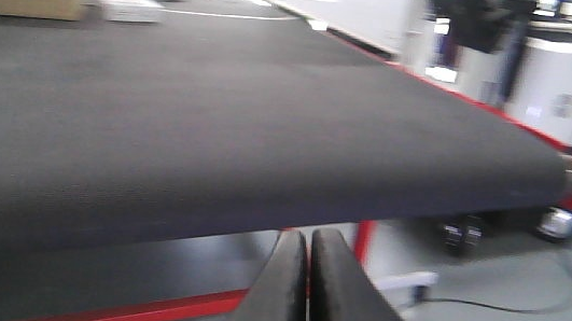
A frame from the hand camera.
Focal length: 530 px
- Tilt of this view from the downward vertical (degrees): 67
